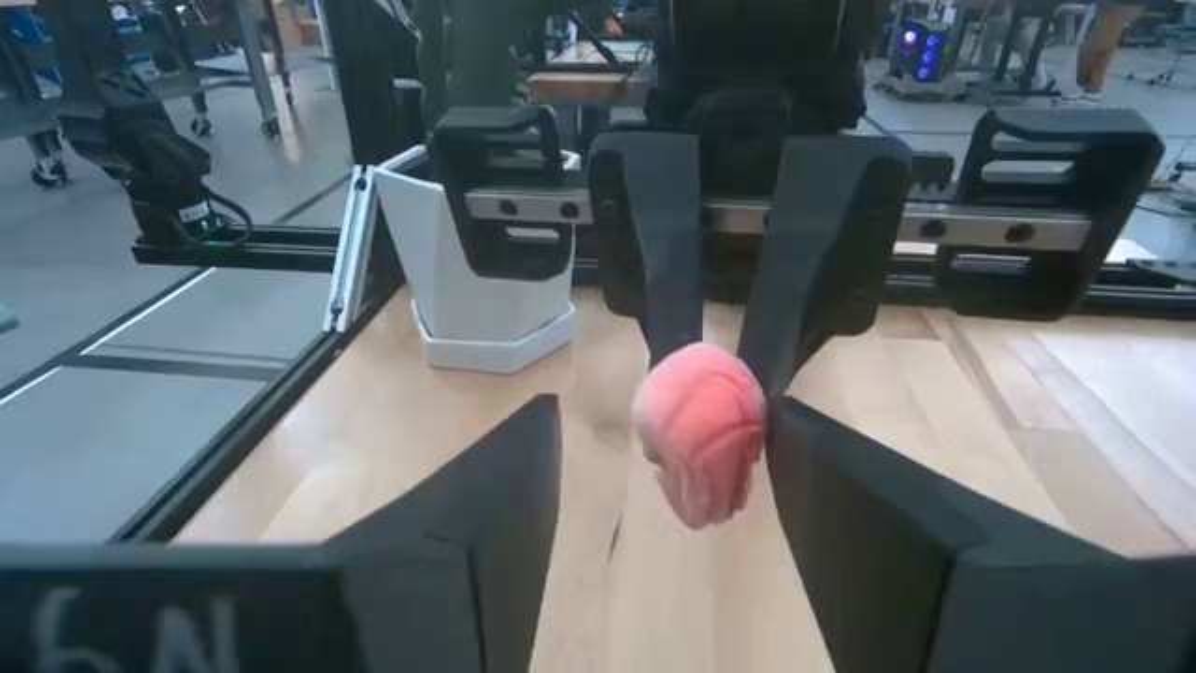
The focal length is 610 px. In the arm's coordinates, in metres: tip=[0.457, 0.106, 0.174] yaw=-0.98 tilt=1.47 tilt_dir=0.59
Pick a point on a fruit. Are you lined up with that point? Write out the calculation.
Fruit: pixel (701, 430)
Going straight down, the gripper lands at: (656, 437)
Error right in the picture ≈ 0.008 m
Error up in the picture ≈ -0.003 m
Picture right, in the arm's axes = (cos(yaw), sin(yaw)) = (cos(-0.98), sin(-0.98)) = (0.557, -0.830)
Picture up, in the arm's axes = (-sin(yaw), cos(yaw)) = (0.830, 0.557)
Move = error right × picture right + error up × picture up = 0.008 × (0.557, -0.830) + (-0.003) × (0.830, 0.557) = (0.002, -0.008) m
Target = tip + move = (0.457, 0.106) + (0.002, -0.008) = (0.459, 0.098) m
Length of the move = √(0.002² + (-0.008)²) = 0.008 m
Lined up (within 0.02 m)? 0.008 < 0.02, so yes
